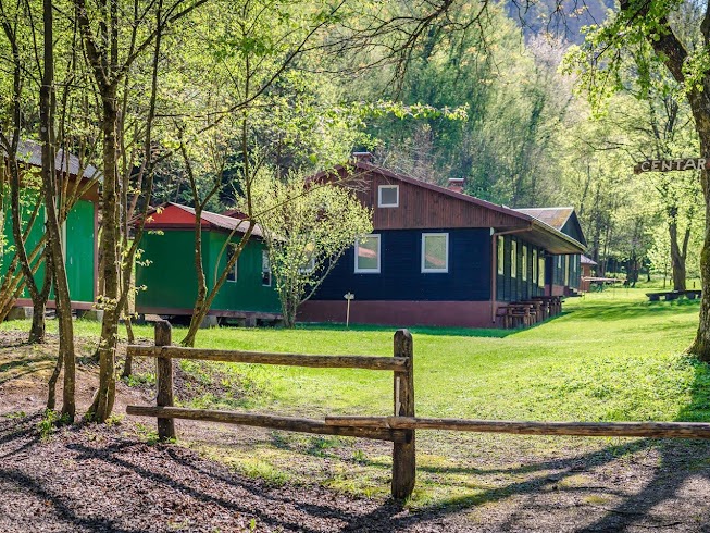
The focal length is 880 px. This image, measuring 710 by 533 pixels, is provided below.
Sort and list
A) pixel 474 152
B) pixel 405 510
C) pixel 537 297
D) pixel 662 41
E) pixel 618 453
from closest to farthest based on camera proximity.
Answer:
pixel 405 510 → pixel 618 453 → pixel 662 41 → pixel 537 297 → pixel 474 152

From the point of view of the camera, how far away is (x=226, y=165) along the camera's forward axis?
12640mm

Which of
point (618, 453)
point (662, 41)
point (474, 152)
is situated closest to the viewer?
point (618, 453)

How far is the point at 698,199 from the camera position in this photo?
33.5m

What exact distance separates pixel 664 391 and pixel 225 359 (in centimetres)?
602

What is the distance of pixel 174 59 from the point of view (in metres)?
11.3

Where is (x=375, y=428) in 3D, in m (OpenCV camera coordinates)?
(0.16, 1.23, 6.69)

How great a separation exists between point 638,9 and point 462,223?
1938cm

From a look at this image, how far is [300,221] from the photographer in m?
25.8

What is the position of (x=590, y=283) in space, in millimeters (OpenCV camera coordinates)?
(19468, 1389, 71584)

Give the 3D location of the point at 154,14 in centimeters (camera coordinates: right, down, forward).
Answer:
(-192, -241, 851)

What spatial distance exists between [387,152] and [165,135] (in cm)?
4434

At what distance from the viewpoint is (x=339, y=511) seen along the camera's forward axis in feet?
20.8

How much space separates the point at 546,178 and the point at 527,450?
57.9 meters

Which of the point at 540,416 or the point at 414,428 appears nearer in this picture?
the point at 414,428

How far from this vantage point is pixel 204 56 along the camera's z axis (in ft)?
35.3

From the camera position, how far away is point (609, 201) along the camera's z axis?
234ft

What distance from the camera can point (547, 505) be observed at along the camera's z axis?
651cm

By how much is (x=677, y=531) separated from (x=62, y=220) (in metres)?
7.80

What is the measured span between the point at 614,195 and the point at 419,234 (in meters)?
43.9

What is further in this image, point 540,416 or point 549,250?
point 549,250

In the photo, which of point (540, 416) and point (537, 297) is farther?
point (537, 297)

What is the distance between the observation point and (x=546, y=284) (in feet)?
153
